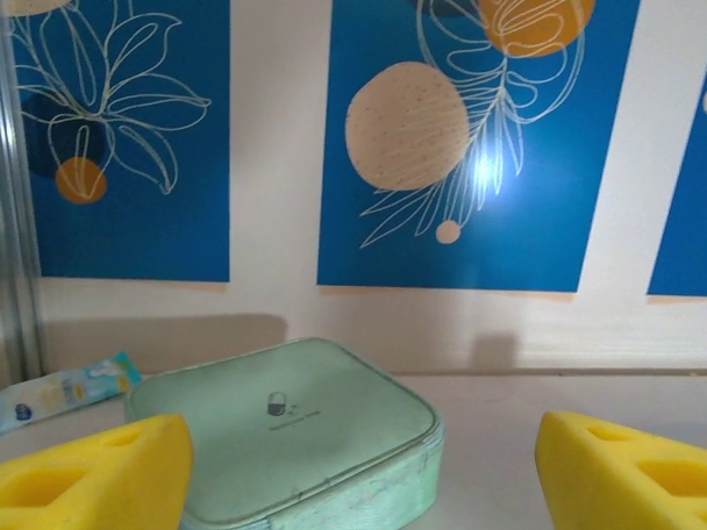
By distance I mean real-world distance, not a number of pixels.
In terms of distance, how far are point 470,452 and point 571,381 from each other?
271 mm

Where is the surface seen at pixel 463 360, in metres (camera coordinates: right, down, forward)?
(0.177, 0.154, 0.734)

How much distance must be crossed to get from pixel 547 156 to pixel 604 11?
0.199 meters

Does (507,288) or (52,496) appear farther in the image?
(507,288)

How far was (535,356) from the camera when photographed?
0.748 m

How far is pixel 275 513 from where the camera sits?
1.040 ft

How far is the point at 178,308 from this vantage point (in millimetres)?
655

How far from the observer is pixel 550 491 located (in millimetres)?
88

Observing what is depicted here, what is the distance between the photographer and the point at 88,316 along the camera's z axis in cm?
64.2

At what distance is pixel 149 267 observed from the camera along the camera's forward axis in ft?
2.074

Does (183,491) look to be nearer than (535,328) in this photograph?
Yes

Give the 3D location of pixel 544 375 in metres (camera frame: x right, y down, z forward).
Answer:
(0.317, 0.184, 0.752)

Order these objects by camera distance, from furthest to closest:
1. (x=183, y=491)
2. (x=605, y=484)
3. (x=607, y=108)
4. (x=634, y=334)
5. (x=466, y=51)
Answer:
(x=634, y=334) → (x=607, y=108) → (x=466, y=51) → (x=183, y=491) → (x=605, y=484)

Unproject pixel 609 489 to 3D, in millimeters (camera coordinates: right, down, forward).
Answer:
(39, 34, 68)

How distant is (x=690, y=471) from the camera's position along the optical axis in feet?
0.230

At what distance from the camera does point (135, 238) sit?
61.9cm

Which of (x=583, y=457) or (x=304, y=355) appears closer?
(x=583, y=457)

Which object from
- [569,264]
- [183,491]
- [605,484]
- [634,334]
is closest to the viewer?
[605,484]

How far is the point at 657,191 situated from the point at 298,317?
581 millimetres

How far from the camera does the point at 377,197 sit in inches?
25.33

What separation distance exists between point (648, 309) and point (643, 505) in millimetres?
825

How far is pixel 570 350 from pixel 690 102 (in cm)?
41.1

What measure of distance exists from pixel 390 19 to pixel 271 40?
152mm
